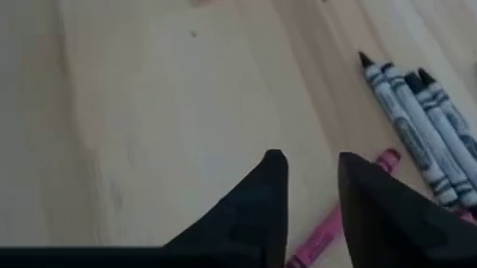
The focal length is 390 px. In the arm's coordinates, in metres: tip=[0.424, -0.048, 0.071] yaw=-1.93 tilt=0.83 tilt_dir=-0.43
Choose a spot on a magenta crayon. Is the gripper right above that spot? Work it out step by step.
Magenta crayon: pixel (327, 232)
Where the gripper would land: (289, 214)
Error right in the picture ≈ 0.018 m
Error up in the picture ≈ -0.007 m
Picture right, in the arm's axes = (cos(yaw), sin(yaw)) = (cos(-1.93), sin(-1.93)) = (-0.352, -0.936)
Picture up, in the arm's axes = (-sin(yaw), cos(yaw)) = (0.936, -0.352)
Move = error right · picture right + error up · picture up = 0.018 · (-0.352, -0.936) + (-0.007) · (0.936, -0.352) = (-0.013, -0.014) m
New position = tip + move = (0.424, -0.048) + (-0.013, -0.014) = (0.411, -0.062) m
Length of the move = √((-0.013)² + (-0.014)²) = 0.019 m
Lined up (within 0.02 m)? 0.019 < 0.02, so yes
